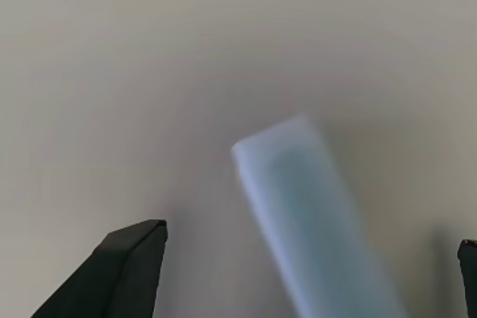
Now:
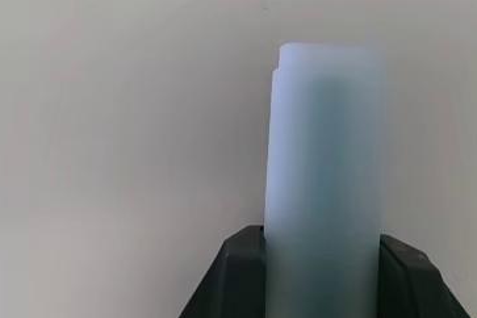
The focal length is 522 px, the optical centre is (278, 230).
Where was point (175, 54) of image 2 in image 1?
[151, 127]
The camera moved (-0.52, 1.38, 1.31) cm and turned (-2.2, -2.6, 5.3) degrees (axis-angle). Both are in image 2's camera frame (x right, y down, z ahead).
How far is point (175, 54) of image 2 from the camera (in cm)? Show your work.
Same point in image 1: (151, 127)
Lens distortion: small
Corrected for the turn = (151, 127) rotated by (2.2, 2.6, -5.3) degrees = (165, 118)
Disparity in y = 118 − 54 = 64 px
Pixels from centre = 118 − 230 = -112 px
Depth = (focal length × move down − pixels from centre × move ahead) ÷ disparity = (522 × 1.38 − (-112) × 1.31) ÷ 64 = (720.36 − (-146.72)) ÷ 64 = 867.08 ÷ 64 = 13.5 cm
